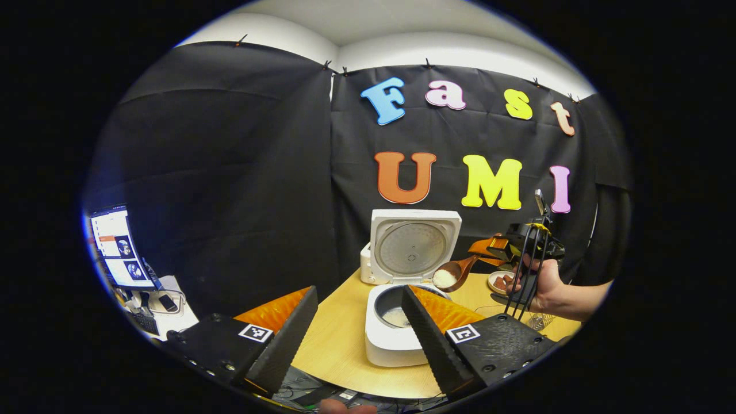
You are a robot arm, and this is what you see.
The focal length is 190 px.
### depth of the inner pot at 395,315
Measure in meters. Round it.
Roughly 0.45 meters.

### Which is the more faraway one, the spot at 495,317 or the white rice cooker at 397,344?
I'd go with the white rice cooker at 397,344.

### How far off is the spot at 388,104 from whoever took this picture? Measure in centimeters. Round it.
85 centimeters or so.

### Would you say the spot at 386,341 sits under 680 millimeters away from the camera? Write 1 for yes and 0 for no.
1

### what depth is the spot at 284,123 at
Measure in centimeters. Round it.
It's roughly 69 centimeters from the lens.

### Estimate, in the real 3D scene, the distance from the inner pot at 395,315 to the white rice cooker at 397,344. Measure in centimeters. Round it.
Roughly 19 centimeters in a straight line.

